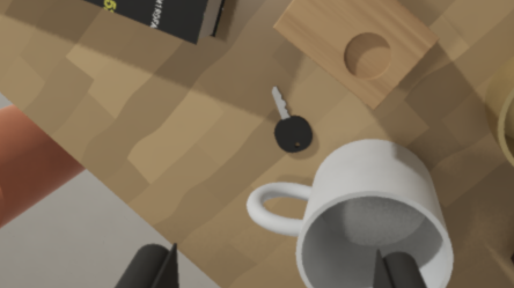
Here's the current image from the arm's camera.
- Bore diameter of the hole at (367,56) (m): 0.02
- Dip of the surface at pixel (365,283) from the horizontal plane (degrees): 90
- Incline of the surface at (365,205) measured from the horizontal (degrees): 0
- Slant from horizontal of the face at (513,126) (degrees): 0
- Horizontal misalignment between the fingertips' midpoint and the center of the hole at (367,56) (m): 0.06
